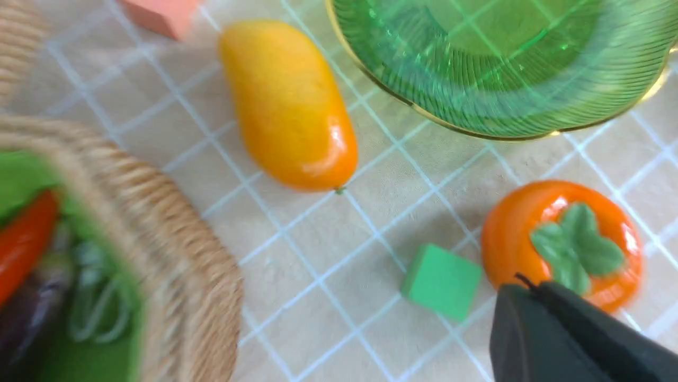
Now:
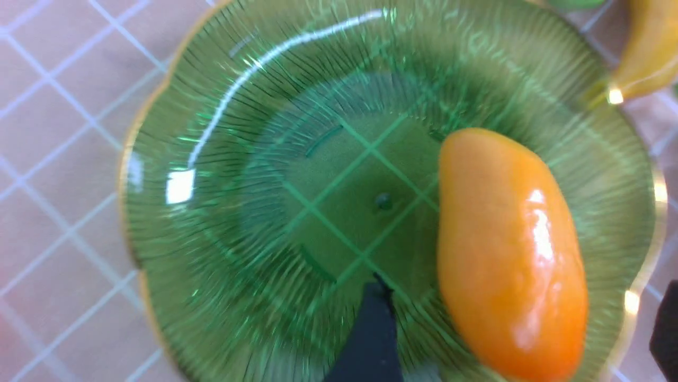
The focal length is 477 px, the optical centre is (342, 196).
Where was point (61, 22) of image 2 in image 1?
out of view
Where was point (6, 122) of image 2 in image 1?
out of view
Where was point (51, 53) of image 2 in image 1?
out of view
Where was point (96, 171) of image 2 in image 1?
out of view
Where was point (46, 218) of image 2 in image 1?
out of view
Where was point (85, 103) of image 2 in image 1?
out of view
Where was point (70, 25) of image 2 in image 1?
out of view
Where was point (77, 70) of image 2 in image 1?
out of view
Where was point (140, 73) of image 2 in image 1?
out of view
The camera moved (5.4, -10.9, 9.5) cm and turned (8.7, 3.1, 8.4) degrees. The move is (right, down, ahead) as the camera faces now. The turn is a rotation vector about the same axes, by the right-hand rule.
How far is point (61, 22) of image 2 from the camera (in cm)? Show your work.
Match in image 1: out of view, so can't triangulate
Estimated depth ≈ 28.5 cm
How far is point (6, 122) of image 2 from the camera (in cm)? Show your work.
Match in image 1: out of view, so can't triangulate
Estimated depth ≈ 26.5 cm
